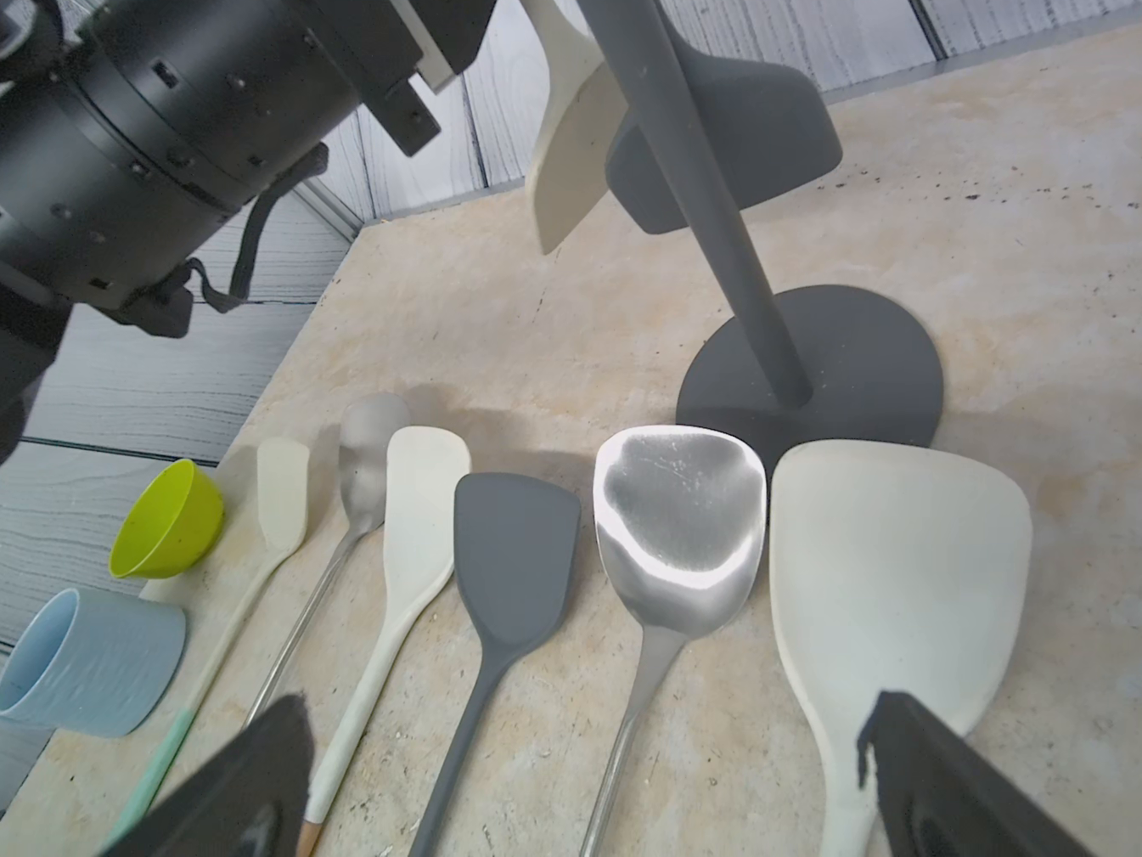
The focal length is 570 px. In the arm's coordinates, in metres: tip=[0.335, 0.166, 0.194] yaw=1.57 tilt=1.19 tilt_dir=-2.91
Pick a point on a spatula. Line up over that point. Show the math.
Spatula: pixel (897, 526)
Where the gripper would land: (832, 795)
Error right in the image ≈ 0.049 m
Error up in the image ≈ 0.075 m
Image right, in the arm's axes = (cos(yaw), sin(yaw)) = (cos(1.57), sin(1.57)) = (0.001, 1.000)
Image up, in the arm's axes = (-sin(yaw), cos(yaw)) = (-1.000, 0.001)
Move = error right * image right + error up * image up = 0.049 * (0.001, 1.000) + 0.075 * (-1.000, 0.001) = (-0.075, 0.049) m
Target = tip + move = (0.335, 0.166) + (-0.075, 0.049) = (0.260, 0.215) m
Length of the move = sqrt((-0.075)^2 + 0.049^2) = 0.090 m
Lined up already (within 0.02 m)? 0.090 >= 0.02, so no
